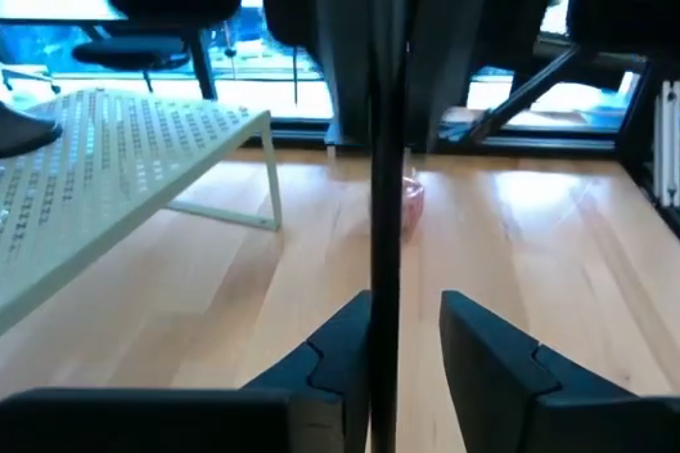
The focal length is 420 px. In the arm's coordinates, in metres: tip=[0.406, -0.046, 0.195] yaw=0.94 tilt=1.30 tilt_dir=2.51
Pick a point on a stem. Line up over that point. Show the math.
Stem: at (384, 193)
Spot straight below the gripper: (407, 308)
Error right in the picture ≈ -0.007 m
Error up in the picture ≈ -0.010 m (as if seen from straight overhead; perspective puts the point's pixel above the landing spot)
Picture right, in the arm's axes = (cos(yaw), sin(yaw)) = (cos(0.94), sin(0.94)) = (0.590, 0.808)
Picture up, in the arm's axes = (-sin(yaw), cos(yaw)) = (-0.808, 0.590)
Move = error right · picture right + error up · picture up = -0.007 · (0.590, 0.808) + (-0.010) · (-0.808, 0.590) = (0.004, -0.012) m
New position = tip + move = (0.406, -0.046) + (0.004, -0.012) = (0.410, -0.058) m
Distance to move = √(0.004² + (-0.012)²) = 0.013 m
Lined up before the move (within 0.02 m)? 0.013 < 0.02, so yes
